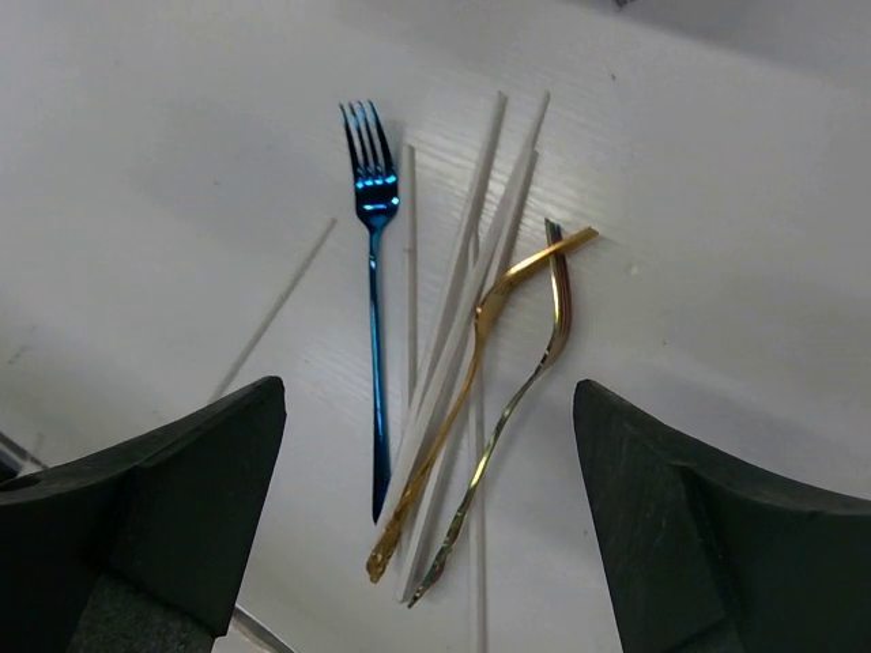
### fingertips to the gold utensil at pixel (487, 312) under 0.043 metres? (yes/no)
no

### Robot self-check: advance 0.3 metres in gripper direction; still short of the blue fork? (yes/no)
no

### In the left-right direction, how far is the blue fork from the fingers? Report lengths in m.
0.030 left

